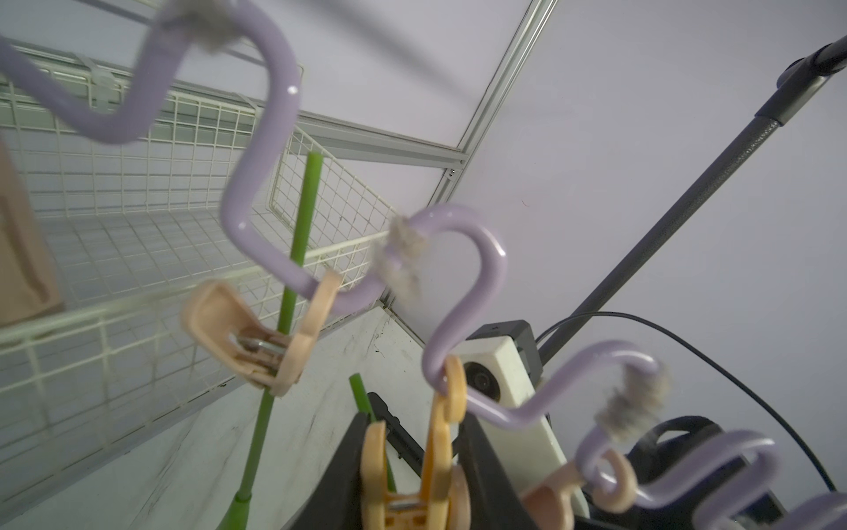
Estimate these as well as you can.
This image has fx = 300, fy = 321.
<question>How far do the fingertips need to slide left or right to match up with the beige clip at (436, 509)? Give it in cm. Leave out the unit. Count left as positive.</question>
<answer>-0.4</answer>
<question>the depth at the beige clip at (436, 509)? Give it in cm. Leave out the unit.</question>
<answer>6.1</answer>
